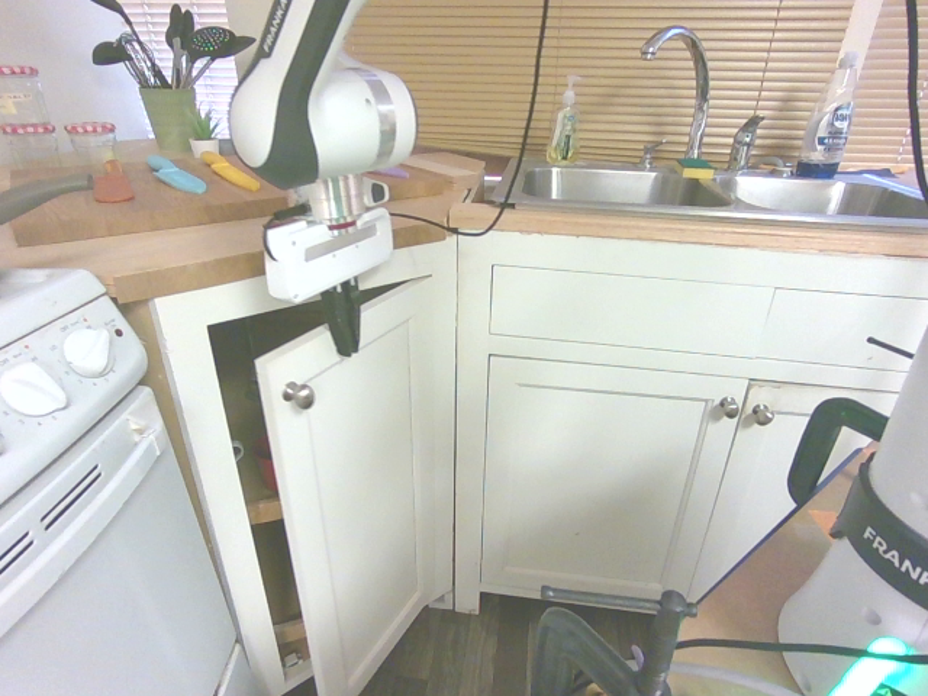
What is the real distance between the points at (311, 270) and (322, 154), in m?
0.16
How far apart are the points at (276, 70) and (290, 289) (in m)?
0.22
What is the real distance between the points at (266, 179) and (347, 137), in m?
0.08
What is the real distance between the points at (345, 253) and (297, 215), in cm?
7.7
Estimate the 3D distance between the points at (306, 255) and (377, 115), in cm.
17.4
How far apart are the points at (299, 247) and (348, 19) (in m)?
0.24
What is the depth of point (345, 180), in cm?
61.0
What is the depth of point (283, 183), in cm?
49.5
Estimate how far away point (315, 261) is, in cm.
61.9
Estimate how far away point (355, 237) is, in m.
0.68
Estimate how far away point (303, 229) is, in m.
0.60
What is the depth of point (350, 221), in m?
0.65
